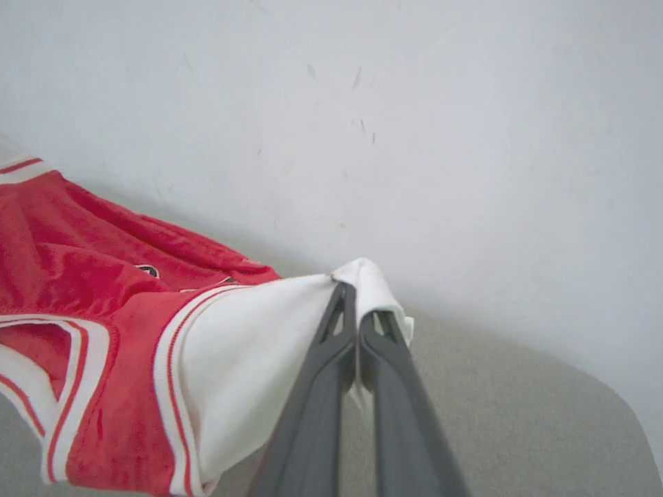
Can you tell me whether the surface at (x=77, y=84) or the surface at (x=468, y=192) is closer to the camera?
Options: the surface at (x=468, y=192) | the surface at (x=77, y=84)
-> the surface at (x=468, y=192)
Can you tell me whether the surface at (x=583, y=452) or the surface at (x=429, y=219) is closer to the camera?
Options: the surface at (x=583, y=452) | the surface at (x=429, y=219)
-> the surface at (x=583, y=452)
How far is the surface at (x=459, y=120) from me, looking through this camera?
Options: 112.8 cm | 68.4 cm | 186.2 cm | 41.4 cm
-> 41.4 cm
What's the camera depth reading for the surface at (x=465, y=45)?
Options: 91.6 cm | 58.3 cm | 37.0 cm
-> 37.0 cm
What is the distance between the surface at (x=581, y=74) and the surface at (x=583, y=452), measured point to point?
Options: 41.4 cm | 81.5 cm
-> 41.4 cm
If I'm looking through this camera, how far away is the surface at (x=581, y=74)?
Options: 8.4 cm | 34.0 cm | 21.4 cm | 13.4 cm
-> 34.0 cm
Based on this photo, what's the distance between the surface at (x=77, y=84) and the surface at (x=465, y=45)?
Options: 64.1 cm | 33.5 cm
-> 64.1 cm
